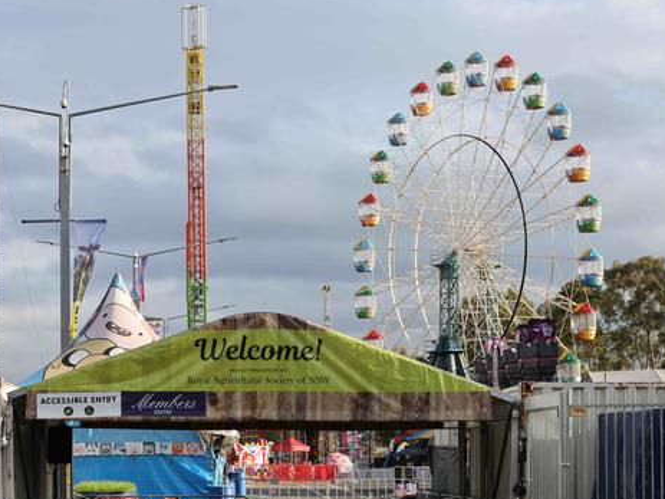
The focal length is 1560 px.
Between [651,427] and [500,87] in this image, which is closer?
[651,427]

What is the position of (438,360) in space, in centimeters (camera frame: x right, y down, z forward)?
(386, 402, 5686)

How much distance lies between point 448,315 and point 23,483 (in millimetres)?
39152

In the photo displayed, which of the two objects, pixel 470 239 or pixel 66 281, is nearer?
pixel 66 281

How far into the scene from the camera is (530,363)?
56194 millimetres

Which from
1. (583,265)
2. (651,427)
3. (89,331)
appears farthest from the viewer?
(583,265)

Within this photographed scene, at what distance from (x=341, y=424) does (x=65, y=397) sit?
5503 mm

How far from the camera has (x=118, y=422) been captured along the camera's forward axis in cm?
2572

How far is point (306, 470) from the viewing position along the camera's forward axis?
199ft

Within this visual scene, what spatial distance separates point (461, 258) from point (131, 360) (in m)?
41.1

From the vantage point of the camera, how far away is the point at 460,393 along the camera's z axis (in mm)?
21397

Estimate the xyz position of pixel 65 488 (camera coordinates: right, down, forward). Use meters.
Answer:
(-4.44, 3.96, 25.93)

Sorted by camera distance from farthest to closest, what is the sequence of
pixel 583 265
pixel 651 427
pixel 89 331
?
1. pixel 583 265
2. pixel 89 331
3. pixel 651 427

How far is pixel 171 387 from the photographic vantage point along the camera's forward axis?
70.2 ft

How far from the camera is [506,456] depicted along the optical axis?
2293 centimetres

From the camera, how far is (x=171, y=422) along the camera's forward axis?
25.4 meters

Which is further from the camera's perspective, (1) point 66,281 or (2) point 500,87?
(2) point 500,87

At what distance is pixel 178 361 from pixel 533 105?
42070 mm

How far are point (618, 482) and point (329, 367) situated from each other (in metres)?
4.34

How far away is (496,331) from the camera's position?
214 ft

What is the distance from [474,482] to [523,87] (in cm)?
3793

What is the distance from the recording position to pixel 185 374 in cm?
2145

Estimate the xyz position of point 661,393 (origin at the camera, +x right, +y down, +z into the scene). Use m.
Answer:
(4.62, 2.02, 21.99)
